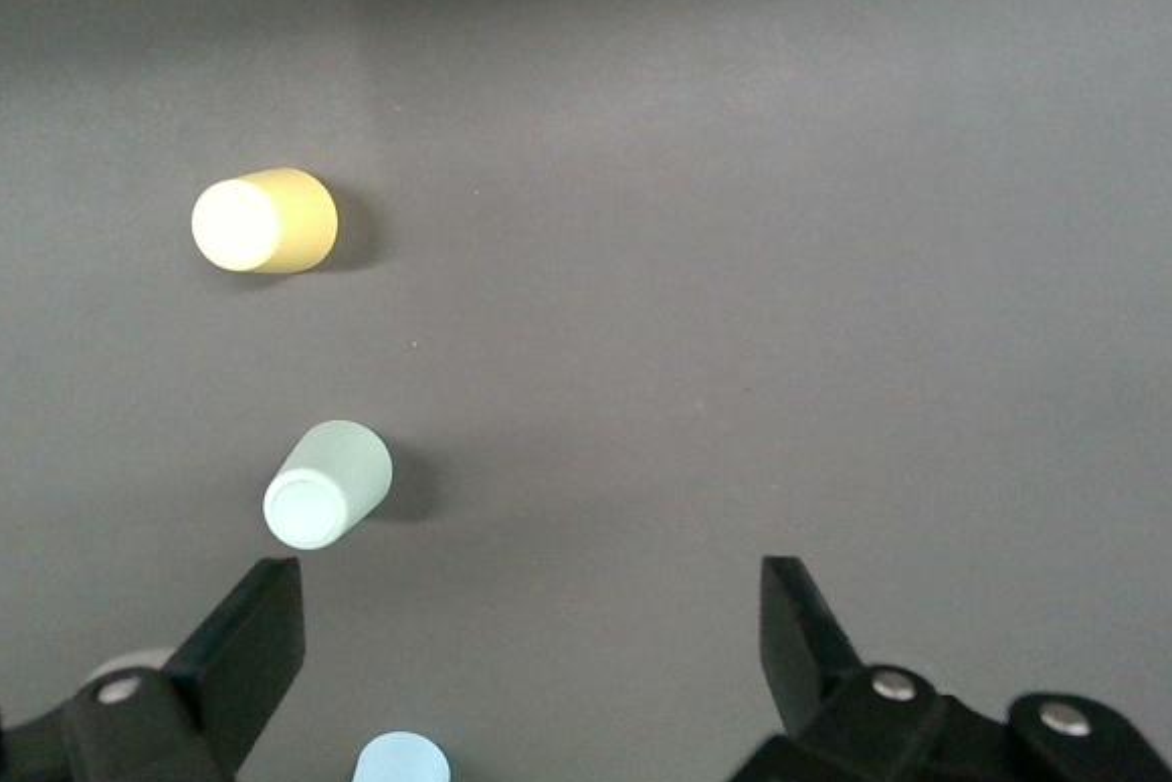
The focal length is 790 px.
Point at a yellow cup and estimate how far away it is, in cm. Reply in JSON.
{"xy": [267, 221], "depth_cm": 48.1}
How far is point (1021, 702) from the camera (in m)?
0.105
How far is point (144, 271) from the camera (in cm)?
57.5
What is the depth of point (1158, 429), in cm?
58.8
